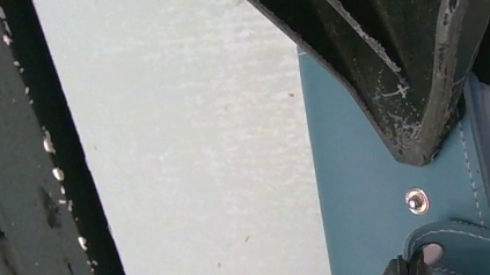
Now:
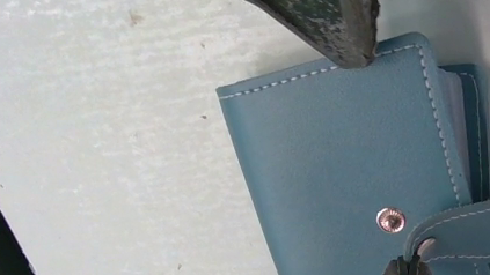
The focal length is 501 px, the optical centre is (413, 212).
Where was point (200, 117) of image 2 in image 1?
[288, 94]
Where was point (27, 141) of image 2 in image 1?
[125, 107]
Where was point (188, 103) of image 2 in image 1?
[278, 81]
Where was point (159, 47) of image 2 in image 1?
[259, 26]
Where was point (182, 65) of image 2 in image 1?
[278, 44]
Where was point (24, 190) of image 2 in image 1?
[115, 153]
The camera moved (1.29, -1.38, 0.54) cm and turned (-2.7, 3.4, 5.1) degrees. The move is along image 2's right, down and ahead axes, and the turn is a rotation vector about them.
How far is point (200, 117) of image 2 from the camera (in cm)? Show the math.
In image 1: (288, 94)
Lens distortion: small
Without the rotation = (288, 94) rotated by (2.7, -3.4, -5.1) degrees = (243, 80)
Parallax in x = 243 - 200 = 43 px
Pixels from centre = 243 - 413 = -170 px
Depth = (focal length · move right - pixels from centre · move ahead) / parallax = (501 · 1.29 - (-170) · 0.54) / 43 = (646.29 - (-91.8)) / 43 = 738.09 / 43 = 17.2 cm
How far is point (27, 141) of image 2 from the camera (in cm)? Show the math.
In image 1: (125, 107)
Lens distortion: too large to triangulate
Depth ≈ 18.3 cm
